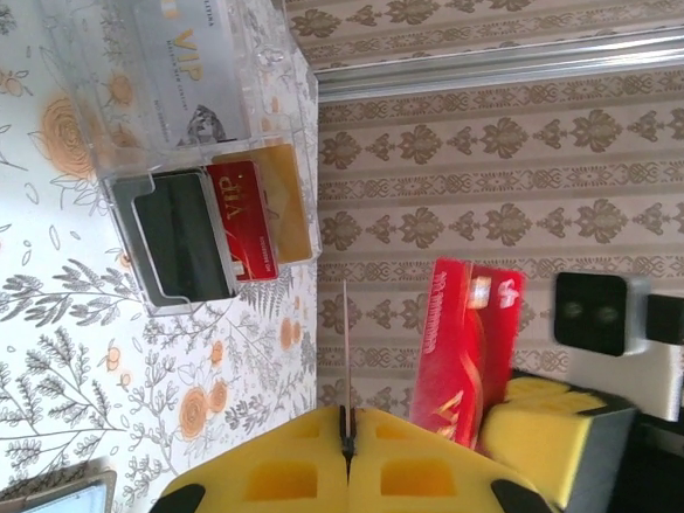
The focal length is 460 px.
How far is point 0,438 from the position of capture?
0.201 meters

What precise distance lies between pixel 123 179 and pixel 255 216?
0.275ft

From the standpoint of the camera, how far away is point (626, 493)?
196 mm

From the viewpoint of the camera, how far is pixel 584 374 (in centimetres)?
23.5

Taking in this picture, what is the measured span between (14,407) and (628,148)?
2.615 feet

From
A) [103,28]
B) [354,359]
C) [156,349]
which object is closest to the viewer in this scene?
[103,28]

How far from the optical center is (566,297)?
244mm

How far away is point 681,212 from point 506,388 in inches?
26.00

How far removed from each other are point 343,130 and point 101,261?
59.8 cm

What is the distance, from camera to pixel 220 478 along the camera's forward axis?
0.063 meters

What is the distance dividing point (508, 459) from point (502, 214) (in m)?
0.601

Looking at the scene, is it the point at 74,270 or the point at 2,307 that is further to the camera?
the point at 74,270

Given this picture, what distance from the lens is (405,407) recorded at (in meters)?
0.719

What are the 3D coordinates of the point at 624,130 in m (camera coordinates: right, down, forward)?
(0.432, -0.193, 0.696)

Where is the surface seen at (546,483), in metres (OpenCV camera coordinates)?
(0.076, 0.084, 0.166)

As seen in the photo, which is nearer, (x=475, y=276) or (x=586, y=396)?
(x=475, y=276)

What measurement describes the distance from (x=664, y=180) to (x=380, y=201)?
0.426 metres

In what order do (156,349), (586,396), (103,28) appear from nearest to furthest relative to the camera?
(586,396), (103,28), (156,349)

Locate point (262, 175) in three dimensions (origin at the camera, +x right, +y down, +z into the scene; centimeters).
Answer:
(-5.4, -5.5, 31.1)

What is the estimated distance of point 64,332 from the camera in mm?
238

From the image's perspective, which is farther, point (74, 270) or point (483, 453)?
point (74, 270)

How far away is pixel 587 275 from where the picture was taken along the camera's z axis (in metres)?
0.235

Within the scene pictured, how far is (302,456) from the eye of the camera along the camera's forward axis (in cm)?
7.0
